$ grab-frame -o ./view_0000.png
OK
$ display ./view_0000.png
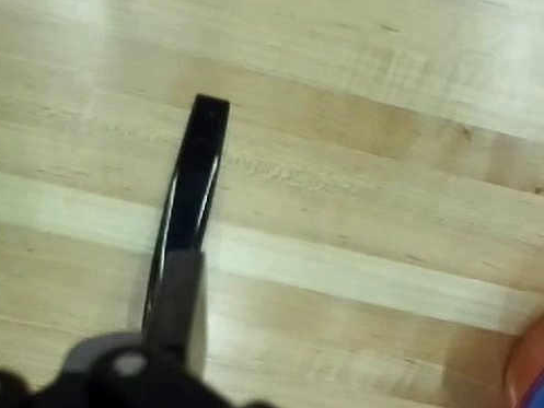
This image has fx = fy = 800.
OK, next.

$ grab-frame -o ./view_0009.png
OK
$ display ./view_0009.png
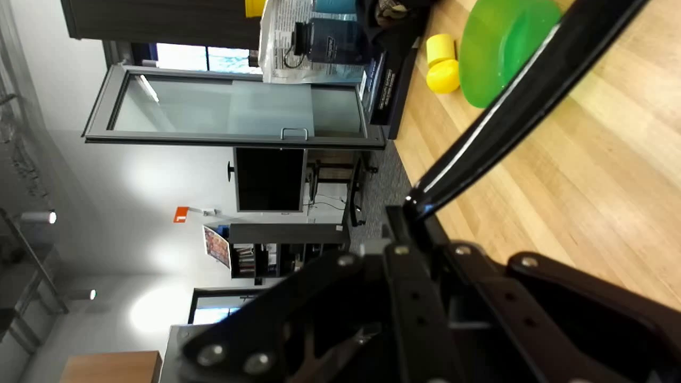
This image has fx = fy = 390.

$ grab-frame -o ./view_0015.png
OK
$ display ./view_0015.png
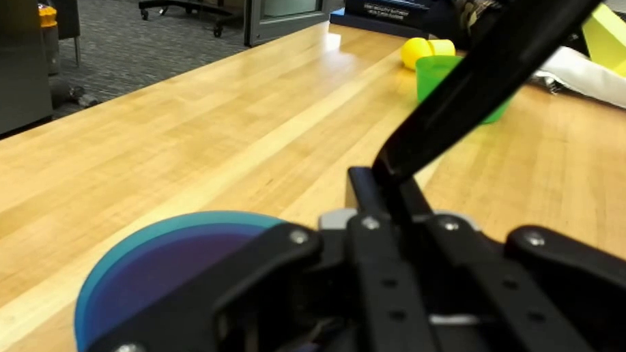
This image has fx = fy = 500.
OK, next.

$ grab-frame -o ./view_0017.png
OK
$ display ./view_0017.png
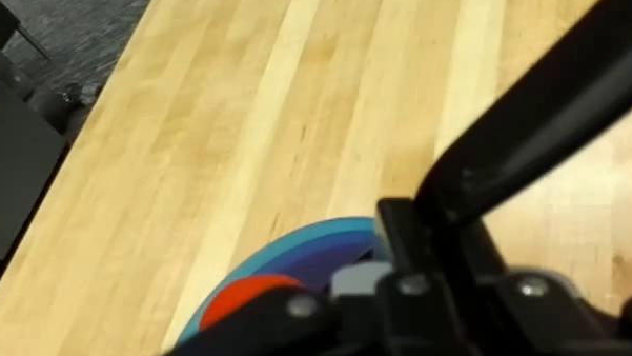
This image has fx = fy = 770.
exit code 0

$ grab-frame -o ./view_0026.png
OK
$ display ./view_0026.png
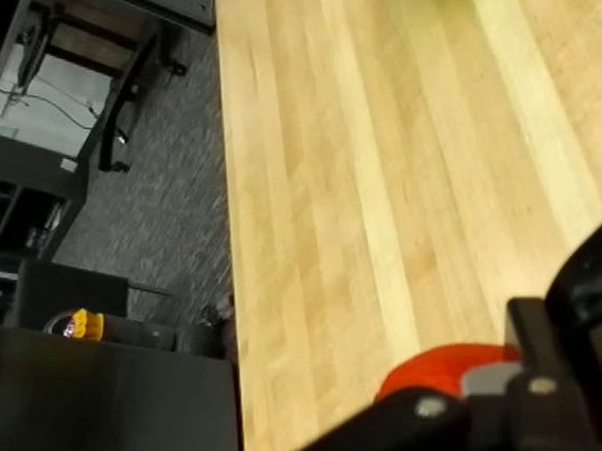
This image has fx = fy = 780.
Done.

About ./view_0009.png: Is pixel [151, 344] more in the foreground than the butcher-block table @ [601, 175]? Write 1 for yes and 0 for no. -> 0
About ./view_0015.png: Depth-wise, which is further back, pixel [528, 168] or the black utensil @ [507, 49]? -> Farther: pixel [528, 168]
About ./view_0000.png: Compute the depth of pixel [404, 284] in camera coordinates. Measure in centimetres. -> Depth: 41.5 centimeters.
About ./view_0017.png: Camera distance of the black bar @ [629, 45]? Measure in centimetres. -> About 10.2 centimeters.
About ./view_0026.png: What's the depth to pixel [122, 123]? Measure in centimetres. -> The camera is 531.8 centimeters from pixel [122, 123].
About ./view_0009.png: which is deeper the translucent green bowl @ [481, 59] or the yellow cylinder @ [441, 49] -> The yellow cylinder is deeper.
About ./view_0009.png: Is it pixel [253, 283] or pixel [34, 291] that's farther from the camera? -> Pixel [253, 283] is the farther one.
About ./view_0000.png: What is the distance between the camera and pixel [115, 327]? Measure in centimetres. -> Maybe 41.9 centimeters.
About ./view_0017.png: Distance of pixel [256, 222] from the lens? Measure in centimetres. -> Depth: 40.4 centimeters.
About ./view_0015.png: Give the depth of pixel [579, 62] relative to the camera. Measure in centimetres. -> The depth is 68.3 centimeters.
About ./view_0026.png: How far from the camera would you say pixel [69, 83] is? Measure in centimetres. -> 511.0 centimeters.
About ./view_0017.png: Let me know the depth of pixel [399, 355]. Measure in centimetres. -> About 10.1 centimeters from the camera.
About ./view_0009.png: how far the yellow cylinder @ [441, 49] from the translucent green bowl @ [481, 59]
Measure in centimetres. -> That's roughly 11.4 centimeters.
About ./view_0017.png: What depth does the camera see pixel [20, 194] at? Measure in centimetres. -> The camera is 267.7 centimeters from pixel [20, 194].
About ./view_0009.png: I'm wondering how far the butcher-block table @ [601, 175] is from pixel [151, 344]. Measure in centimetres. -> Close to 530.7 centimeters.
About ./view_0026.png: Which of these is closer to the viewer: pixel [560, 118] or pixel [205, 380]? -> It's pixel [560, 118].
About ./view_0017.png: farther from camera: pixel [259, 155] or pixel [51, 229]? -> Pixel [51, 229] is farther.
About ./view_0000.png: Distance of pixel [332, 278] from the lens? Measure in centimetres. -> 41.2 centimeters, roughly.
